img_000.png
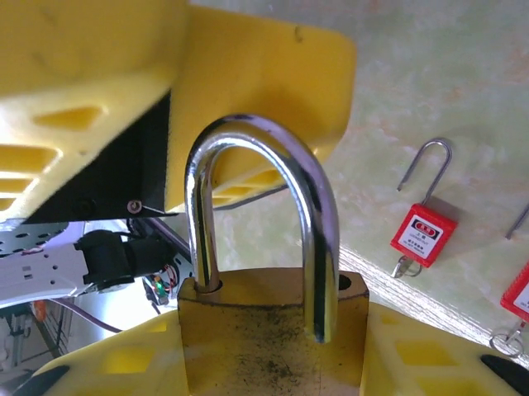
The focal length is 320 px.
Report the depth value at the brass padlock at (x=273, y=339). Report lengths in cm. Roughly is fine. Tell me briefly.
The depth is 8 cm.
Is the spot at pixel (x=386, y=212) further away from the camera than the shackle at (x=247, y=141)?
Yes
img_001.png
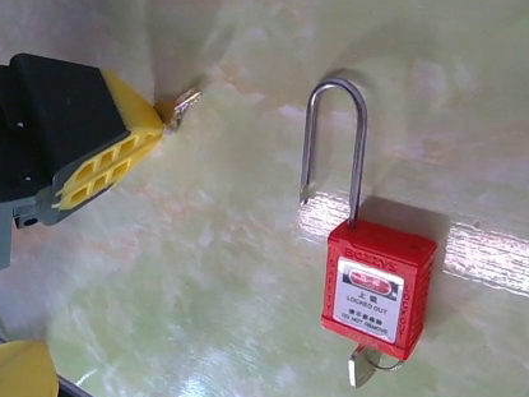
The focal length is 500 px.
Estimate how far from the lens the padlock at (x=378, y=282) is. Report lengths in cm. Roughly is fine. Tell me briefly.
Approximately 19 cm.
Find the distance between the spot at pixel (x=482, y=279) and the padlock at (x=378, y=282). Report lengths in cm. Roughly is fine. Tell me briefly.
They're about 4 cm apart.
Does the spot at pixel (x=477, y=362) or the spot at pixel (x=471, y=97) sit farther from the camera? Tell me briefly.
It's the spot at pixel (x=477, y=362).
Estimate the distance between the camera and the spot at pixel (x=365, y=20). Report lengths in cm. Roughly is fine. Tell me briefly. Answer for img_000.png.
The depth is 32 cm.
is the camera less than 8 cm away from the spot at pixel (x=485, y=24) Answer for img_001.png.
No
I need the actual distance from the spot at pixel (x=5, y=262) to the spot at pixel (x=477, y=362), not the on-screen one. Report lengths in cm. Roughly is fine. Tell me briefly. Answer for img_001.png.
Looks like 21 cm.
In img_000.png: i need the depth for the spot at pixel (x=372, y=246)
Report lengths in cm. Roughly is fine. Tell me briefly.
Close to 33 cm.
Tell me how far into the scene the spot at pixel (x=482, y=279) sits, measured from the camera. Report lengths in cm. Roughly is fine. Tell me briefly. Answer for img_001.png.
Somewhere near 19 cm.
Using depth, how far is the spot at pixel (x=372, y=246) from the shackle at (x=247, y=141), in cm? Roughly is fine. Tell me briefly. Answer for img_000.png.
I get 30 cm.
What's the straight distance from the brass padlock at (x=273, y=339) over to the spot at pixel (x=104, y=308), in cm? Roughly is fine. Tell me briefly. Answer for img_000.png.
I'd say 78 cm.
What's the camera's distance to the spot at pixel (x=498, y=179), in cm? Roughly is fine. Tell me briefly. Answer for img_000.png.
Approximately 26 cm.
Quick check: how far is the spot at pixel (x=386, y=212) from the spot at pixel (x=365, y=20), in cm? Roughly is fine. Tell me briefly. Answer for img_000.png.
20 cm
